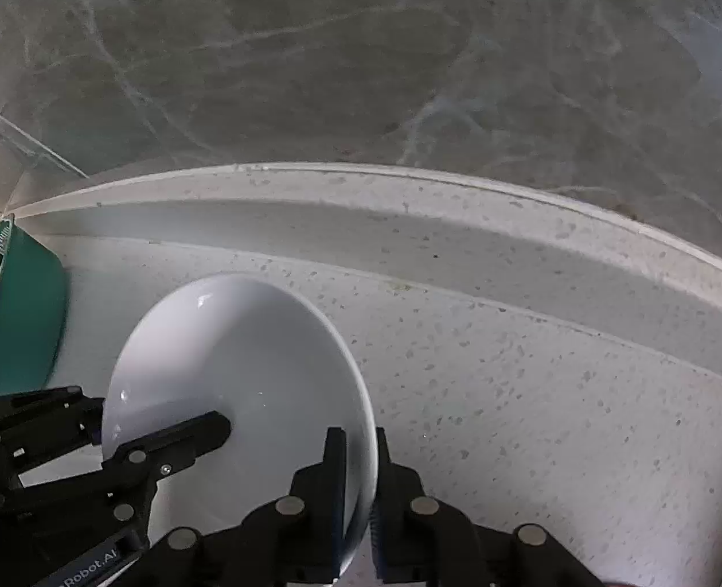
Of the two, the surface at x=77, y=284 and the surface at x=458, y=478, which one is farther back?
surface at x=77, y=284

how far the surface at x=620, y=225 from the surface at x=77, y=284
Give it in centimetres.
38.0

Determine whether the surface at x=449, y=199 or the surface at x=196, y=176 is closer to the camera.
surface at x=449, y=199

Straight-line distance, the surface at x=596, y=470 to the surface at x=458, y=478 (centimetres)?
6.7

Please estimate how far the surface at x=592, y=563 lies from the surface at x=196, y=176. Give it in centimetres.
27.0

Say the depth of the surface at x=620, y=225. Give it in centimetres.
9.7

Find the distance between the surface at x=592, y=563 and the camera. Give it in centimetres.
10.0

